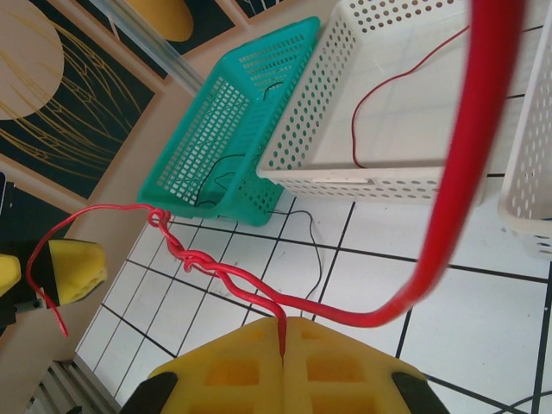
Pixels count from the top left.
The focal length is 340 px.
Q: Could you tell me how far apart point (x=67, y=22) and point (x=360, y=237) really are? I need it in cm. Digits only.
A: 74.7
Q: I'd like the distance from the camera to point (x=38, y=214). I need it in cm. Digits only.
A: 67.9
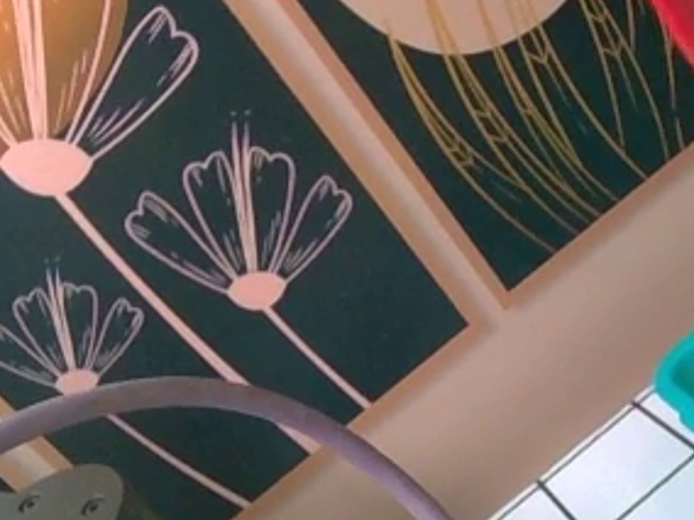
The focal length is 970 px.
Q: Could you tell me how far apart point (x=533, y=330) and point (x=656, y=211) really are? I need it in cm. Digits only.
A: 14.9
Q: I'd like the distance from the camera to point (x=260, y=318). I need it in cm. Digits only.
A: 76.7
